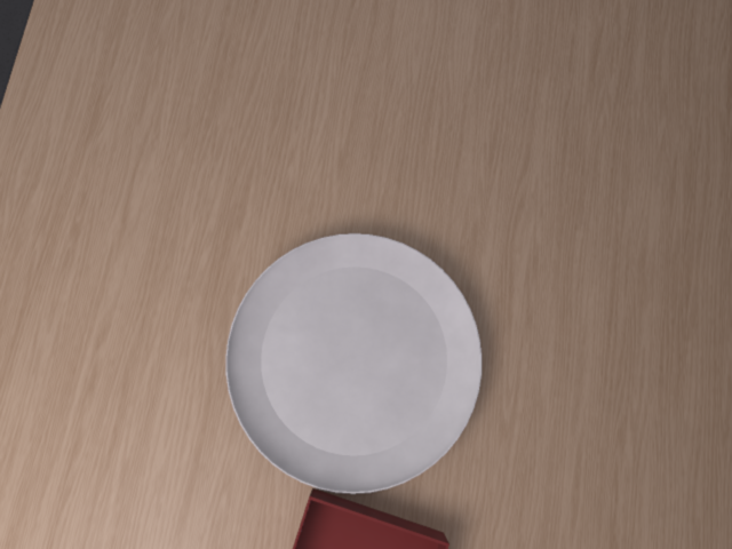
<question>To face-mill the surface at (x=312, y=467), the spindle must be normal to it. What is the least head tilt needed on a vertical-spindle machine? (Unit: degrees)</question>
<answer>31°.</answer>
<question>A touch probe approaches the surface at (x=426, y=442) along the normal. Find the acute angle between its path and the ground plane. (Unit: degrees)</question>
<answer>61°.</answer>
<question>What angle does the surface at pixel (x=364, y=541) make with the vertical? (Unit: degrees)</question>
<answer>90°.</answer>
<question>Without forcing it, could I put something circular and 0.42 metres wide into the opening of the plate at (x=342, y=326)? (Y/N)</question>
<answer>N.</answer>
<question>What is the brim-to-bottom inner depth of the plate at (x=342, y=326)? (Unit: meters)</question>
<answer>0.02 metres.</answer>
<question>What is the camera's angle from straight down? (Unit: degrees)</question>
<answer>10°.</answer>
